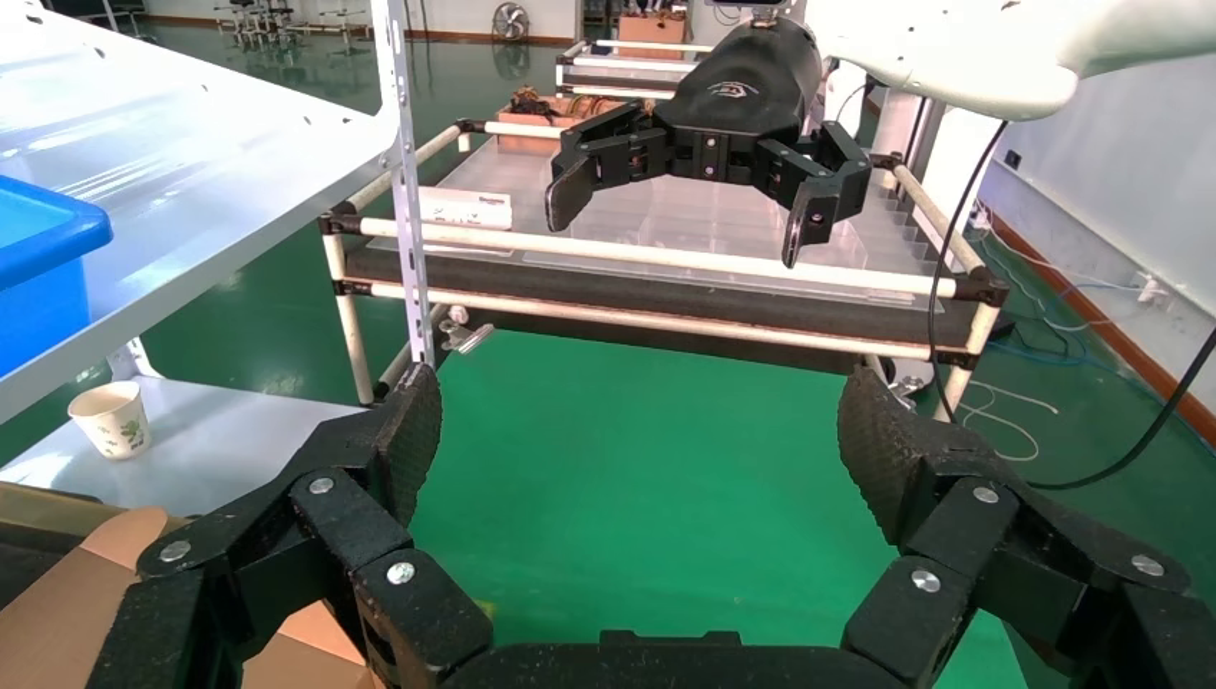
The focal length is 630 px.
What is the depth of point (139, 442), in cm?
81.1
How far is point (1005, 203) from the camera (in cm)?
297.9
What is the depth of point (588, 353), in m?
0.813
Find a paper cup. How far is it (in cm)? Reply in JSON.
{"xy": [108, 415], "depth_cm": 76.6}
